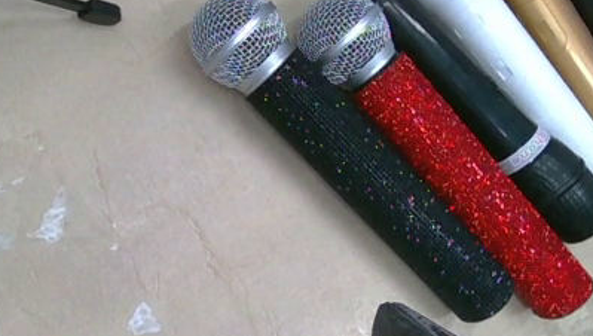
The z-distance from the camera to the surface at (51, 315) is 31.0 centimetres.
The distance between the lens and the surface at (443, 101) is 38.2 centimetres.
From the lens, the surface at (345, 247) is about 38.0 centimetres away.
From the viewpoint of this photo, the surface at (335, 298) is 37.3 centimetres away.
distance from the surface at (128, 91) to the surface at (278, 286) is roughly 13.7 centimetres
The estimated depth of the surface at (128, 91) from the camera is 34.6 centimetres.
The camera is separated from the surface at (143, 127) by 34.6 centimetres.
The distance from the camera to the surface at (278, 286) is 36.1 centimetres.
